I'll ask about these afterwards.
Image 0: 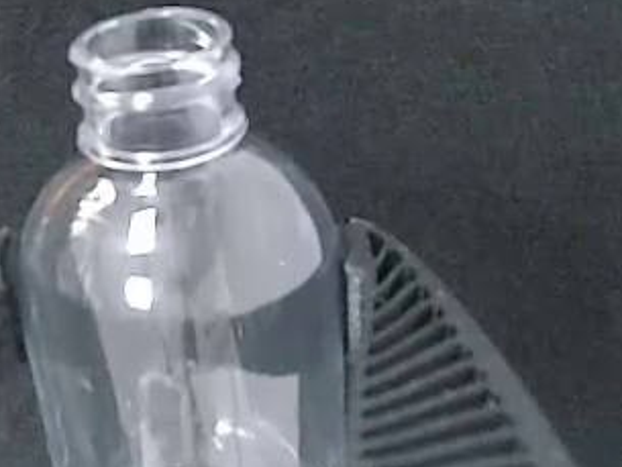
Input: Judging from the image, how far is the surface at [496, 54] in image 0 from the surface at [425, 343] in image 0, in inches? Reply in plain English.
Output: Looks like 6.7 in.
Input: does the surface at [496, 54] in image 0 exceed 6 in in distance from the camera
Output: Yes.
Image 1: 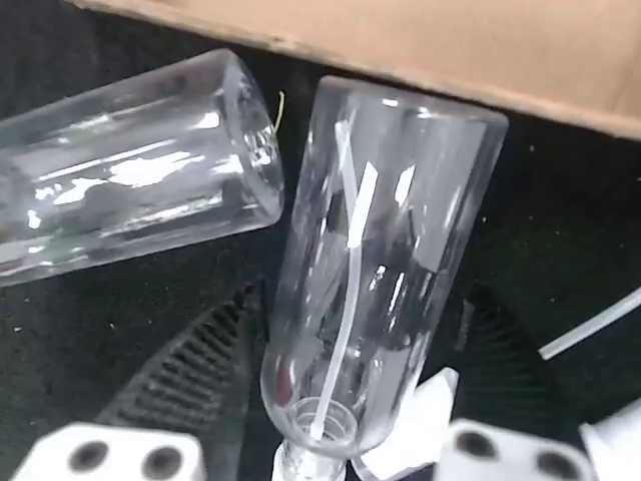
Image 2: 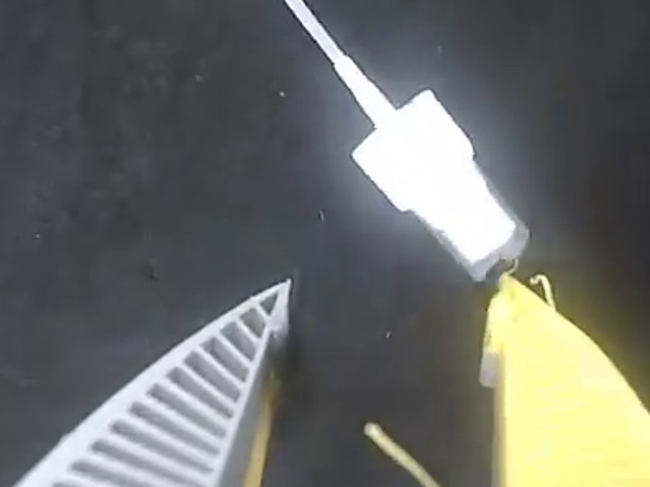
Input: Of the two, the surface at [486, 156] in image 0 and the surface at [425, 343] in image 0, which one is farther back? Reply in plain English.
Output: The surface at [486, 156] in image 0 is more distant.
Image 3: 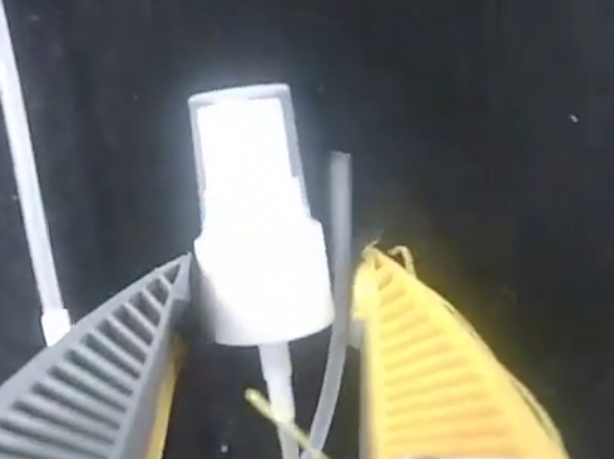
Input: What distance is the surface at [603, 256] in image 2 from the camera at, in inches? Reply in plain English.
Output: It's roughly 7.0 in from the lens.
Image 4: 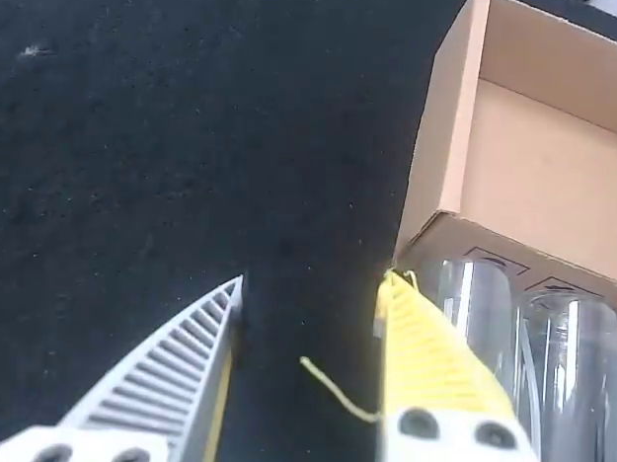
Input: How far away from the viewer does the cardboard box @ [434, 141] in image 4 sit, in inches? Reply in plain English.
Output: It's roughly 8.3 in from the lens.
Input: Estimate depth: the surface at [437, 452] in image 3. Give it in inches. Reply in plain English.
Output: About 3.5 in.
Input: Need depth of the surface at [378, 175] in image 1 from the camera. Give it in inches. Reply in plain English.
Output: Its depth is about 3.5 in.
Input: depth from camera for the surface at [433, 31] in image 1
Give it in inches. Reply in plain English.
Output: It's about 4.5 in away.
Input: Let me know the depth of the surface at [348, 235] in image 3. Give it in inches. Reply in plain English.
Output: About 5.1 in.
